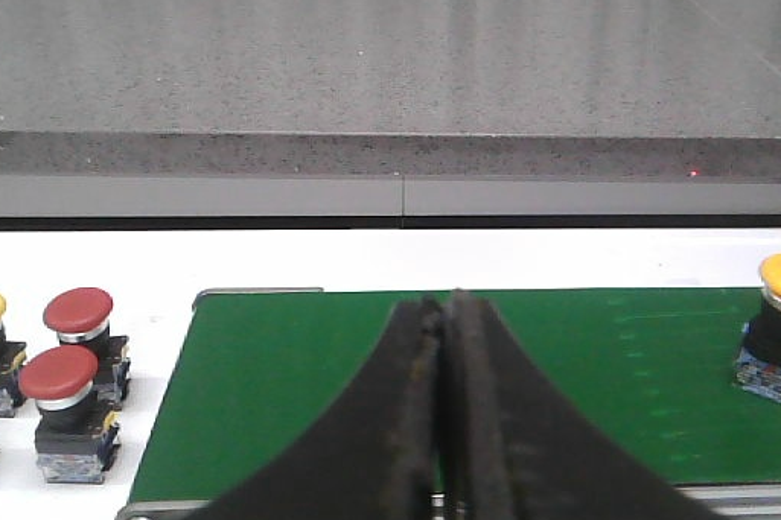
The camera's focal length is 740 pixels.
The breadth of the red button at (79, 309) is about 0.037 m.
